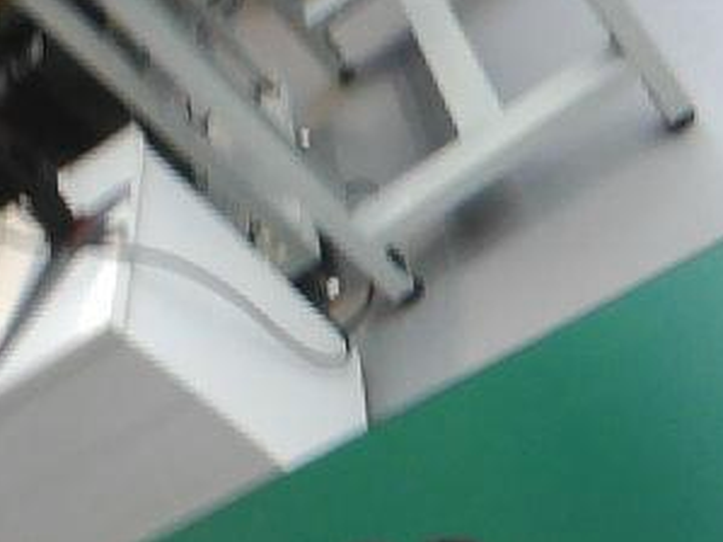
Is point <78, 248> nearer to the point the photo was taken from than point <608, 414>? no
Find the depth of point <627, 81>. 1.86 metres
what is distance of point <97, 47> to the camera 1.71 metres
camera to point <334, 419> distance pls 1.69 metres
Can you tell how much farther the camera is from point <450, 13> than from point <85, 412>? 0.90 metres
